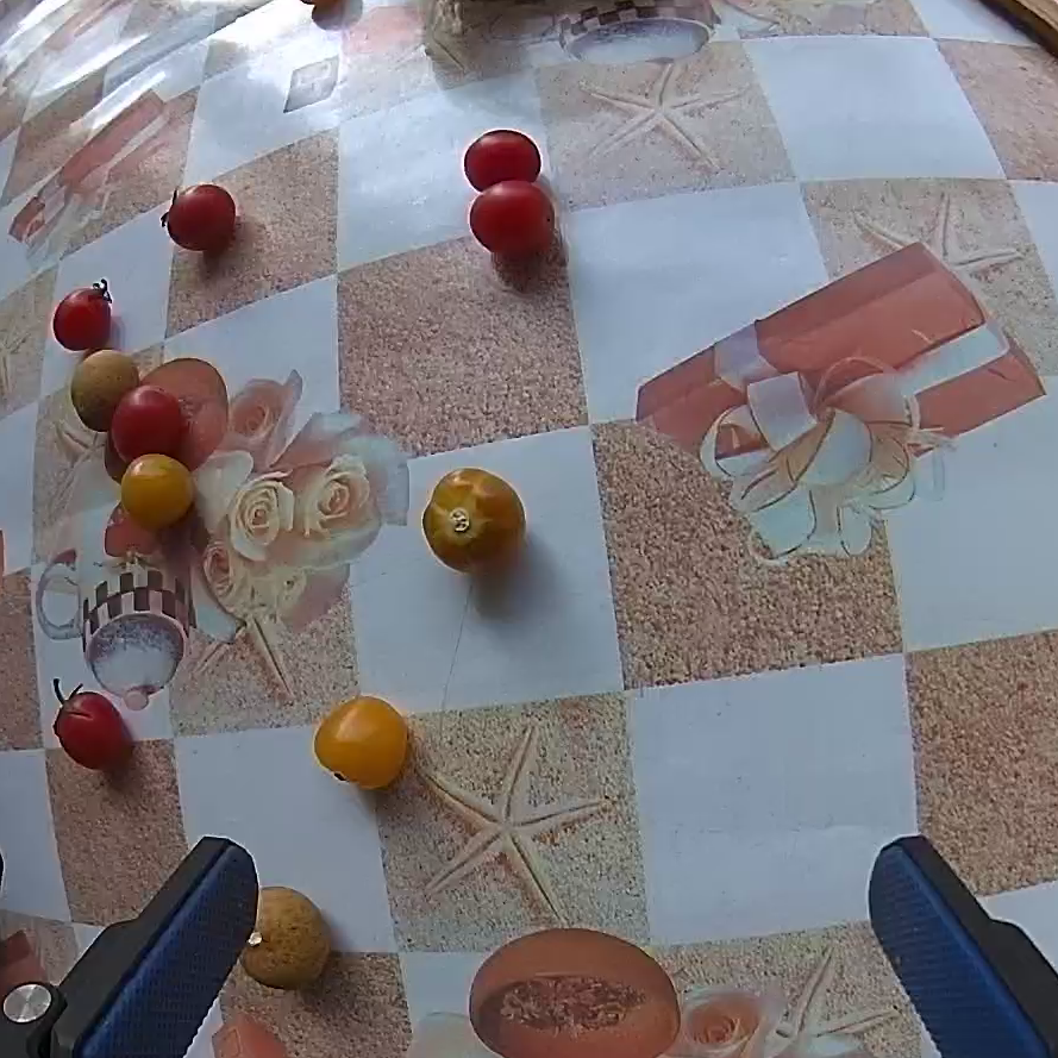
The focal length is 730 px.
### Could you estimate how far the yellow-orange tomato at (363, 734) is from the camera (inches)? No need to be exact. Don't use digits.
six inches

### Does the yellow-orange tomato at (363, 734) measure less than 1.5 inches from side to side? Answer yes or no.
yes

